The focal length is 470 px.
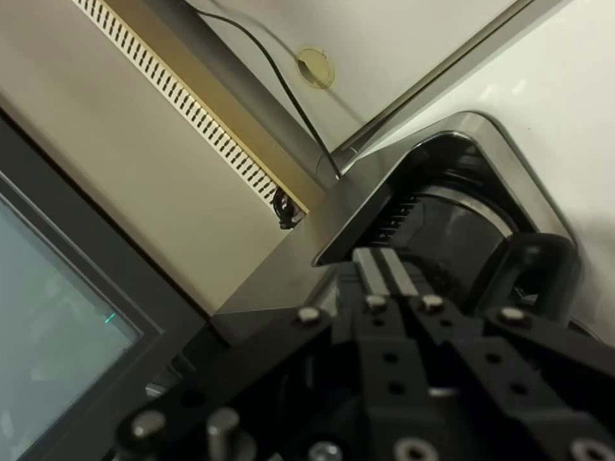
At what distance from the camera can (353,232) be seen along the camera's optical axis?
16.29 inches

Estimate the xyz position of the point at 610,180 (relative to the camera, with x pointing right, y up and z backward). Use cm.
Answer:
(26.9, 4.5, -42.9)

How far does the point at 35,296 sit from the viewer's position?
628 millimetres

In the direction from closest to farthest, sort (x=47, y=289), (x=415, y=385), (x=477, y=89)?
(x=415, y=385), (x=477, y=89), (x=47, y=289)

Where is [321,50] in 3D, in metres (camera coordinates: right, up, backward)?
(0.022, 0.290, -0.757)

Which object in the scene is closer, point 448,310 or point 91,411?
point 448,310

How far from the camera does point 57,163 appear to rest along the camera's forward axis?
62.0 centimetres

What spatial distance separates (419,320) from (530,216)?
35.6cm

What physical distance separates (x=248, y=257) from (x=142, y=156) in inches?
8.59

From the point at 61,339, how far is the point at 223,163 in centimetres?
35.3

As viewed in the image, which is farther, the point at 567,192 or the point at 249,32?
the point at 249,32

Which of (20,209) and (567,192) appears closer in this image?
(567,192)

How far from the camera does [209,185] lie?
2.411 feet

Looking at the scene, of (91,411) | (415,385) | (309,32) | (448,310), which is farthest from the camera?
(309,32)

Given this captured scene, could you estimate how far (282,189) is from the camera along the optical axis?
0.760m

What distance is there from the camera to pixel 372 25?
0.682 metres

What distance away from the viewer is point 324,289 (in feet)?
1.076

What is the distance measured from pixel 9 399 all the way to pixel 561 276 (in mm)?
651

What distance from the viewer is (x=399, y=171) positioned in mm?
465

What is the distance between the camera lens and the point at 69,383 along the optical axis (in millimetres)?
628

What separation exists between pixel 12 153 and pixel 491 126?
1.868 ft

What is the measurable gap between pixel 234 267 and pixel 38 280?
0.270 meters

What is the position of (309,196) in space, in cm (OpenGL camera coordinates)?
(0.2, 5.7, -78.2)
